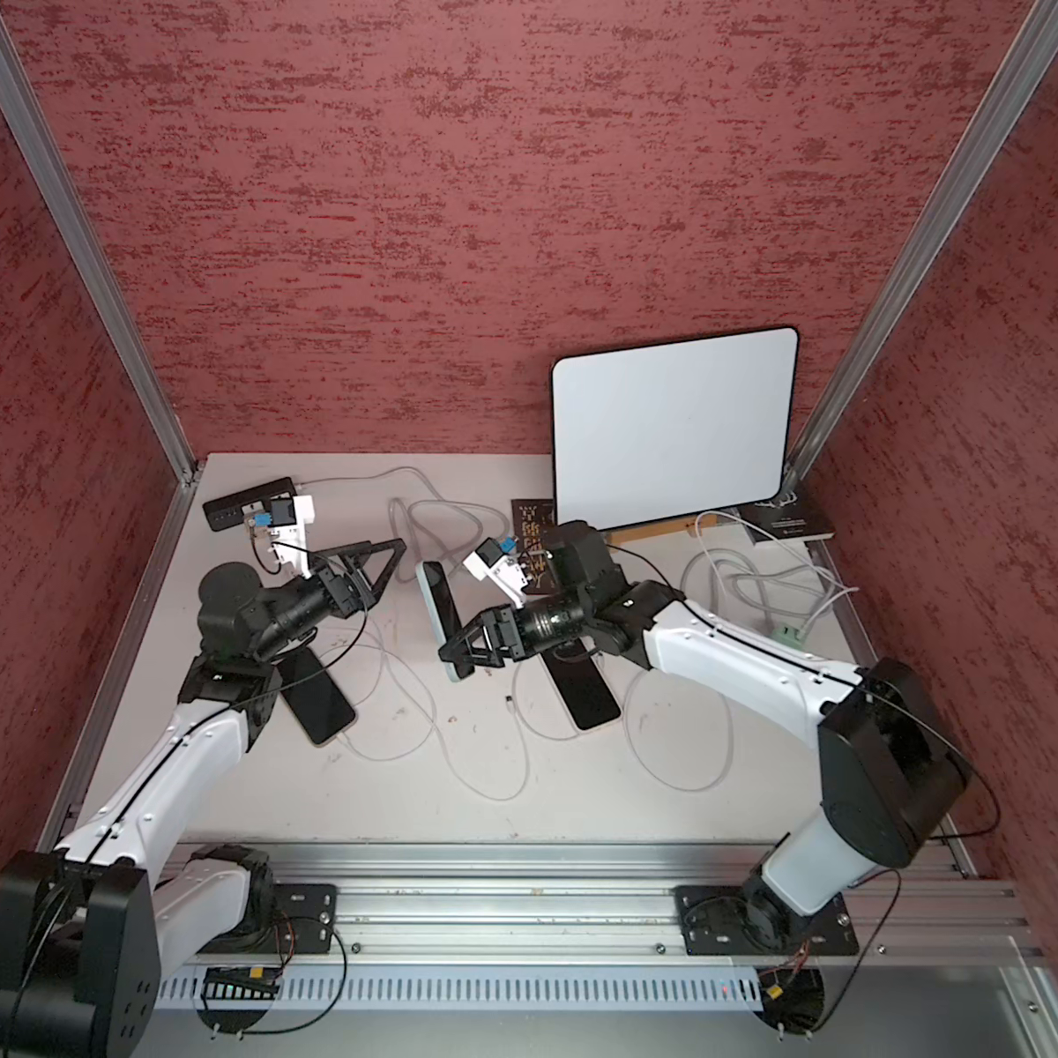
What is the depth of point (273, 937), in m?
0.734
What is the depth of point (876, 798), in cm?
44.6
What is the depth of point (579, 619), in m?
0.706
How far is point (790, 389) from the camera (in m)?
1.046
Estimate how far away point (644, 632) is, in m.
0.611
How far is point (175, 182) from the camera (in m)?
0.863
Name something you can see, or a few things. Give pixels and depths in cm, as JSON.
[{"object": "small black booklet", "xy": [794, 516], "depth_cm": 115.1}]
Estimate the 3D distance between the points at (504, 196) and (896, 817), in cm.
81.8
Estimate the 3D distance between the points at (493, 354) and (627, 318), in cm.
22.3
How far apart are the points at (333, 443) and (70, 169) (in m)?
0.566
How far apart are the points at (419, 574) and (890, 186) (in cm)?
83.0
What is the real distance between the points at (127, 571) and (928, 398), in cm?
127.9
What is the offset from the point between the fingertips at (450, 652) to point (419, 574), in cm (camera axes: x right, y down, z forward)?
-3.7, -9.7, -1.8
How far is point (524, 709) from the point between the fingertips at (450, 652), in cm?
21.5
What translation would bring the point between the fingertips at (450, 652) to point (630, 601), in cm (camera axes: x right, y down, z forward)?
18.4, -7.8, -12.9
